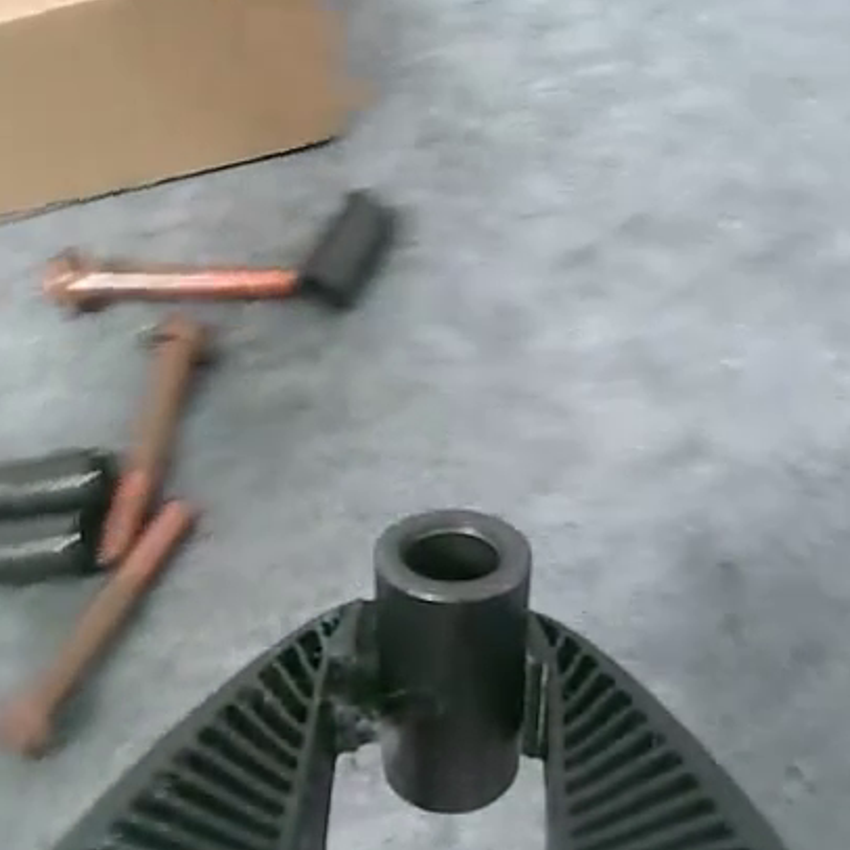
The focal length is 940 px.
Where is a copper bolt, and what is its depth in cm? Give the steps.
Pixel: (78, 281)
Edge pixels: (44, 278), (271, 299)
Apparent size = sqrt((271 - 44)**2 + (299 - 278)**2) = 228 px
Actual size ~ 6.5 cm
Depth = focal length * actual size / apparent size = 940 * 6.5 / 228 = 26.8 cm
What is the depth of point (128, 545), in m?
0.250
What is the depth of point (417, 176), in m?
0.304
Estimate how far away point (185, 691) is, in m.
0.238
